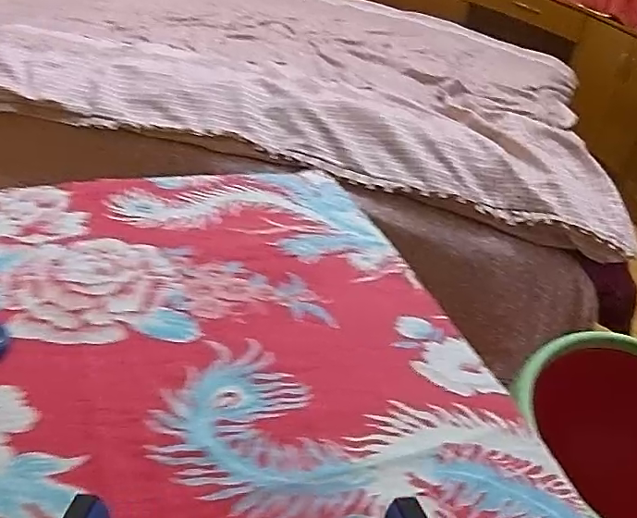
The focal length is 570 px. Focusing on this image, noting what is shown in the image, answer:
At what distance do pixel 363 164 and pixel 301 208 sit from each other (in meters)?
0.336

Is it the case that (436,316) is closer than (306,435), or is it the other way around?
(306,435)

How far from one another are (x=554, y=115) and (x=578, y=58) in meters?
1.769

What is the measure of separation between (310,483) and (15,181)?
3.069 feet

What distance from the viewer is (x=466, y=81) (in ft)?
4.090

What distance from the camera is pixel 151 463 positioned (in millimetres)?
242

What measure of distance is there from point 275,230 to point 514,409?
22.0 cm

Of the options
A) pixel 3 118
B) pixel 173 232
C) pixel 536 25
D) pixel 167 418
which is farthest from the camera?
pixel 536 25

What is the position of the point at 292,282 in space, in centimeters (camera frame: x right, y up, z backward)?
(-1.7, -1.6, -38.5)

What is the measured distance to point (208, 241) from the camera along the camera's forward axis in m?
0.406

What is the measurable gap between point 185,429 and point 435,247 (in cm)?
54.4

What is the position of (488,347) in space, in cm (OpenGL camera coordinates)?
(24.0, -11.7, -76.8)

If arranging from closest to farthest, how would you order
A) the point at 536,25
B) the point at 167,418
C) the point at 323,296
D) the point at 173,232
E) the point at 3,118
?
1. the point at 167,418
2. the point at 323,296
3. the point at 173,232
4. the point at 3,118
5. the point at 536,25

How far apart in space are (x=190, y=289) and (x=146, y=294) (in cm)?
2.9

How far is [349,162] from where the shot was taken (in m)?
0.793

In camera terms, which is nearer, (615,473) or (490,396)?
(490,396)

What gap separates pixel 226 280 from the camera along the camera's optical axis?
1.220 feet

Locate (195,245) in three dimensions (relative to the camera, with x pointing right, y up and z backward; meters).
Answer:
(-0.087, 0.011, -0.400)

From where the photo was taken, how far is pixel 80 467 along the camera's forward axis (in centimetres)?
23.1

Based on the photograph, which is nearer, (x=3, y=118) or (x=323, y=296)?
(x=323, y=296)

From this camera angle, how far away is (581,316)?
74.8cm

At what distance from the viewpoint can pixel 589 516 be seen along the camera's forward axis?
262mm

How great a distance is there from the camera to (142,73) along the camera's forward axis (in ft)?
3.015
